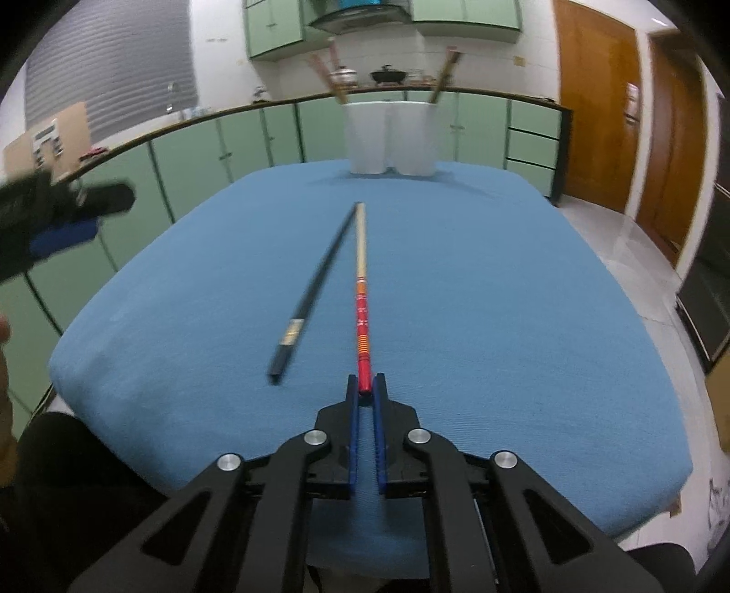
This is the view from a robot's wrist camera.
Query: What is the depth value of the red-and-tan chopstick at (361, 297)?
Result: About 17.8 cm
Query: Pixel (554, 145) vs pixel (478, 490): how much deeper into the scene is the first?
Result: About 131.0 cm
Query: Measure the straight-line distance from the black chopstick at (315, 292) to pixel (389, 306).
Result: About 5.3 cm
